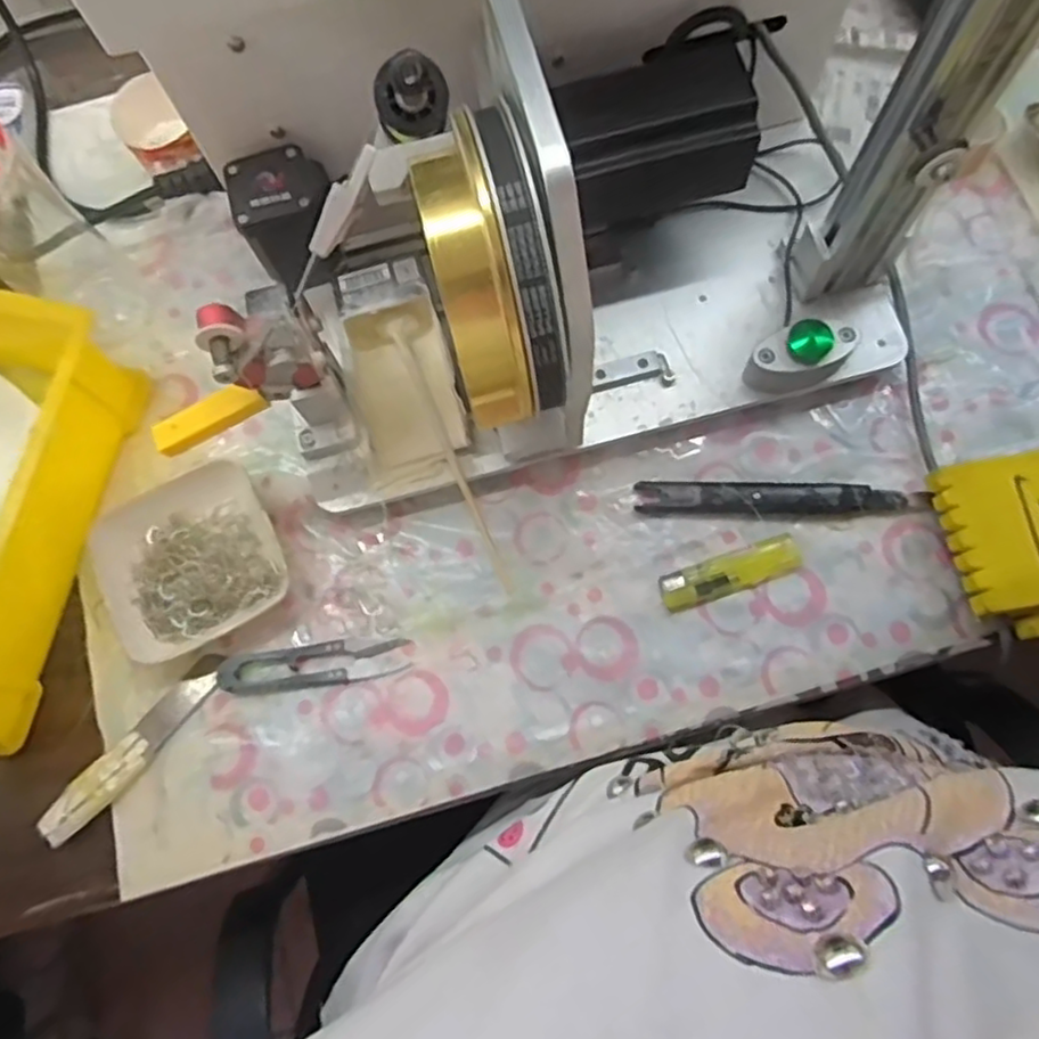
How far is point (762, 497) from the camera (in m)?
0.412
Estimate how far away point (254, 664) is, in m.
0.404
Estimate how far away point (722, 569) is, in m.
0.406
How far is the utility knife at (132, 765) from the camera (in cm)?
39.8
